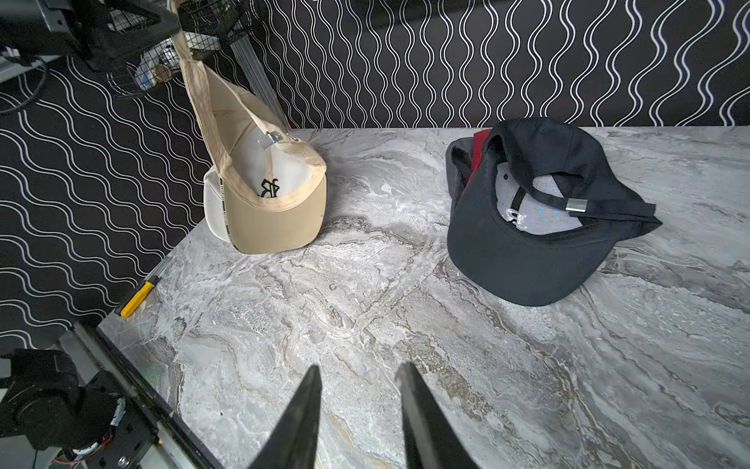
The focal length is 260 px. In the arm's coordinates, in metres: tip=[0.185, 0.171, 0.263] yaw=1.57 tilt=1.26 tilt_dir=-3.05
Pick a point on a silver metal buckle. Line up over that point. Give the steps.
Silver metal buckle: at (576, 204)
Going straight down, the gripper lands at: (432, 465)
Offset right in the image ~ 0.235 m
Offset up in the image ~ 0.234 m
Image right, in the arm's axes = (cos(yaw), sin(yaw)) = (cos(1.57), sin(1.57)) = (0.001, 1.000)
Image up, in the arm's axes = (-sin(yaw), cos(yaw)) = (-1.000, 0.001)
Move = offset right * image right + offset up * image up = 0.235 * (0.001, 1.000) + 0.234 * (-1.000, 0.001) = (-0.234, 0.235) m
New position = tip + move = (0.185, 0.171) + (-0.234, 0.235) = (-0.049, 0.406) m
Distance to move = sqrt((-0.234)**2 + 0.235**2) = 0.332 m
Lined up before the move (within 0.02 m)? 0.332 >= 0.02, so no
